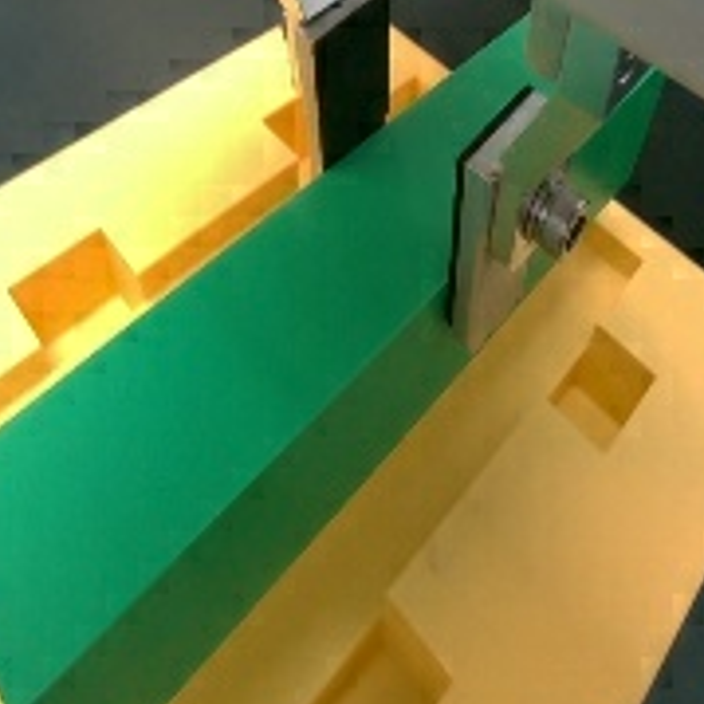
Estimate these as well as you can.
In this photo, of the point at (100,379) and the point at (92,662), the more distant one is the point at (100,379).
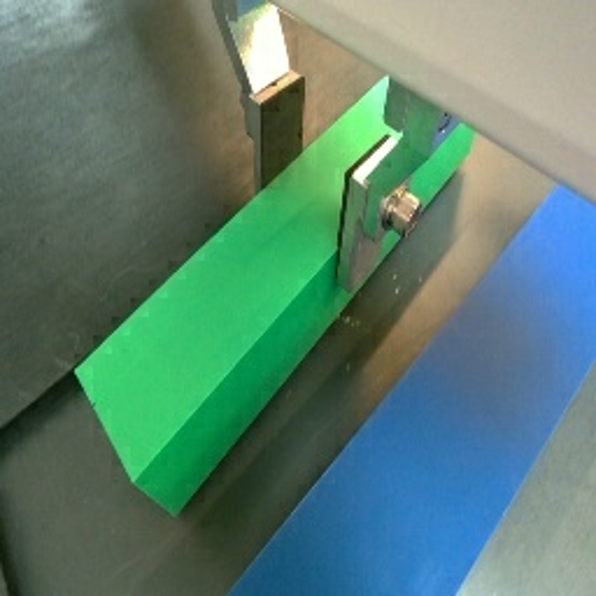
In this photo, of the point at (243,385) and the point at (157,222), the more distant one is the point at (157,222).
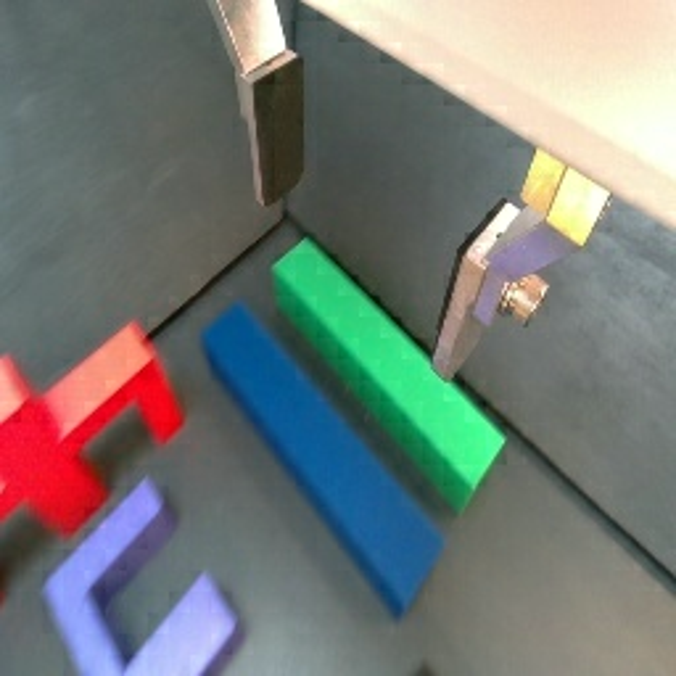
In this photo, of the point at (133,463) and the point at (336,598), the more distant one is the point at (133,463).
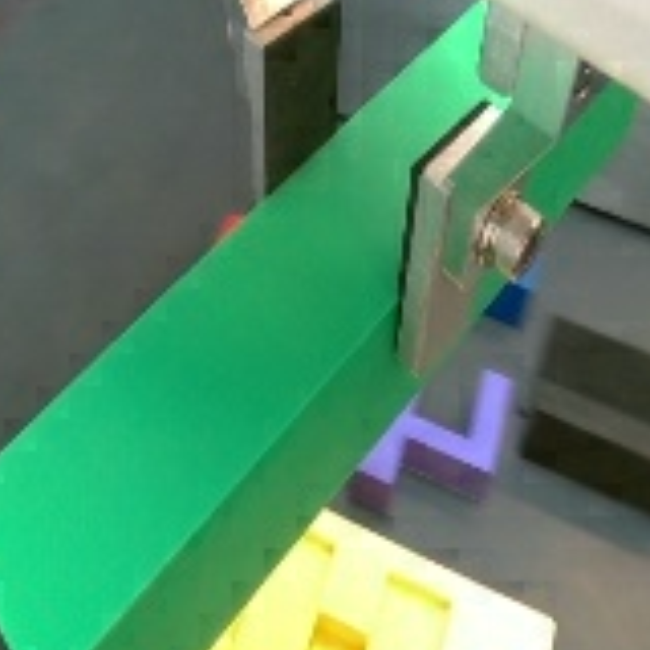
In this photo, of the point at (180,290) and the point at (461,412), the more distant one is the point at (461,412).
